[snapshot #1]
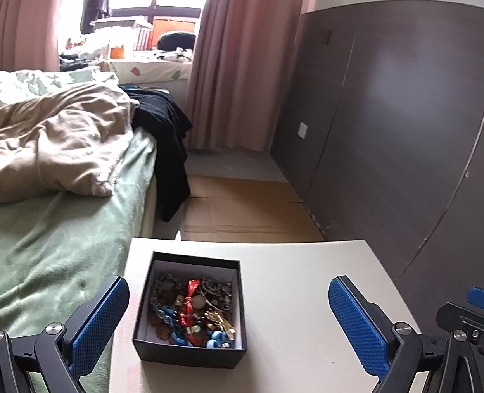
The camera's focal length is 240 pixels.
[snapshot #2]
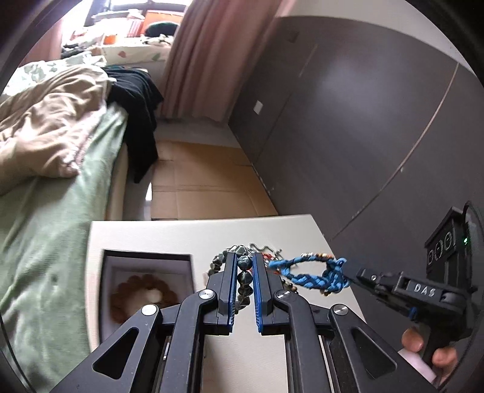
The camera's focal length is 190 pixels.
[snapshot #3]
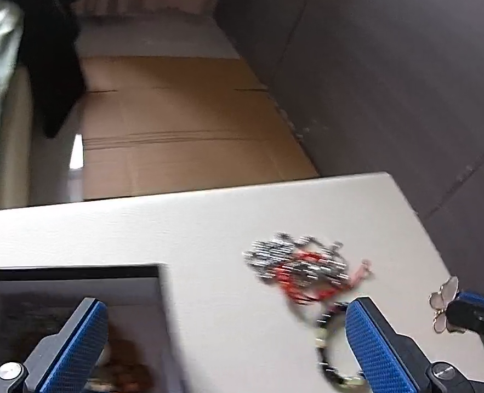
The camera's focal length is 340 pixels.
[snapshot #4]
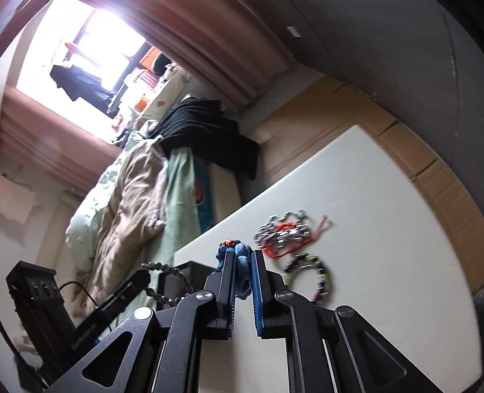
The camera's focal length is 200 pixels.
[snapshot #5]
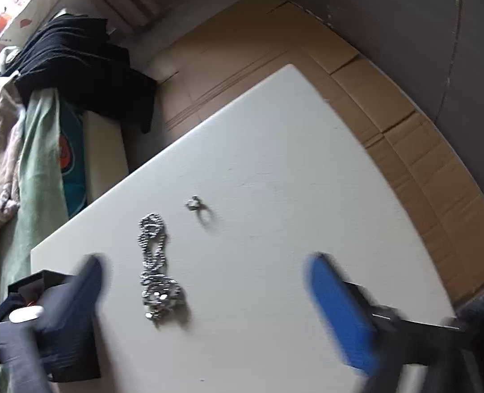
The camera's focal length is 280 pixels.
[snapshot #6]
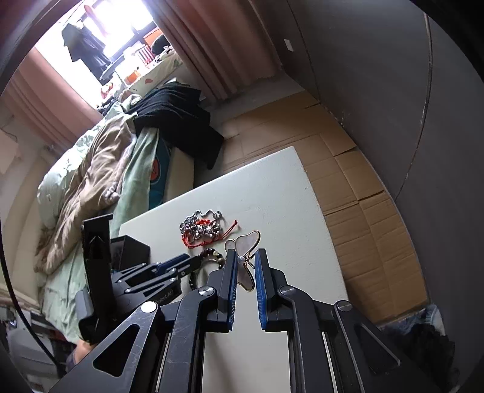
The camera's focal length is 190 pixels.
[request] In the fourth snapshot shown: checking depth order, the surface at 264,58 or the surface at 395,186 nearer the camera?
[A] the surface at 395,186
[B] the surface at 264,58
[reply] [A] the surface at 395,186
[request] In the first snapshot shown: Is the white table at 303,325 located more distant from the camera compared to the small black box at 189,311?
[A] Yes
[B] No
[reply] [A] Yes
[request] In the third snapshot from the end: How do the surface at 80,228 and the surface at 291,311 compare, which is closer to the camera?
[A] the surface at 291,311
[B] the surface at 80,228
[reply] [A] the surface at 291,311
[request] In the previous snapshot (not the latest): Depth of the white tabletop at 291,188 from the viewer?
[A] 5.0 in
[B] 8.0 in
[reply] [B] 8.0 in
